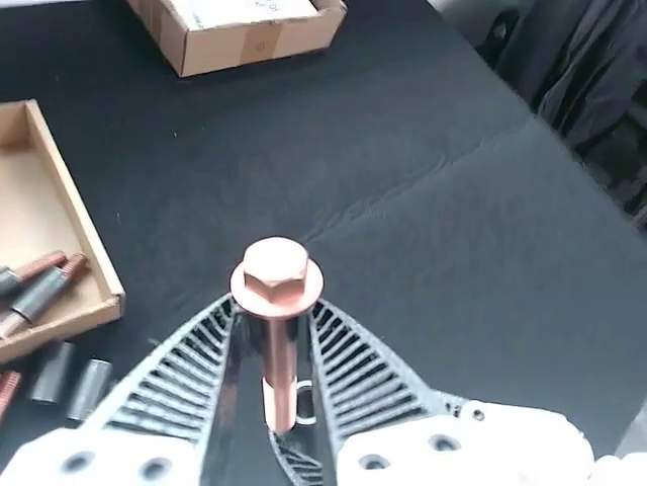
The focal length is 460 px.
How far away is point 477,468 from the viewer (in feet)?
0.23

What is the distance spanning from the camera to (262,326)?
0.12 meters

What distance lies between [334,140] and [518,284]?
9.30 inches

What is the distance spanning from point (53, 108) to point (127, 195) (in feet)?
0.31

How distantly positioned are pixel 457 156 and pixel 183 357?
49.0cm

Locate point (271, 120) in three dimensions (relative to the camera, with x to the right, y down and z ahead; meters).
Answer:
(-0.042, -0.113, 0.451)

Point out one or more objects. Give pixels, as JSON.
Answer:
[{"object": "copper hex-flange bolt", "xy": [276, 274]}]

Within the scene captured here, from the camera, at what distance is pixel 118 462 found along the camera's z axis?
0.244 feet

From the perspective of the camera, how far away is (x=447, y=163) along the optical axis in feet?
1.71

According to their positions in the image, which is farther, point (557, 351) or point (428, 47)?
point (428, 47)

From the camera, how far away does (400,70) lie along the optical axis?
58.3 centimetres

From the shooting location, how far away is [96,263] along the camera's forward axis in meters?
0.29

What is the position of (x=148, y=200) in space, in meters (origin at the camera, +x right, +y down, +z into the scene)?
(-0.128, -0.027, 0.355)

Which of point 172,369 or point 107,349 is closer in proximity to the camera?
point 172,369

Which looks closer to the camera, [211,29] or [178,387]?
[178,387]

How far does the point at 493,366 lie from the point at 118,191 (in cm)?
34.1

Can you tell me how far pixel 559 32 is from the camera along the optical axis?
0.86m

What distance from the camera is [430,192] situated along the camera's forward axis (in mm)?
485
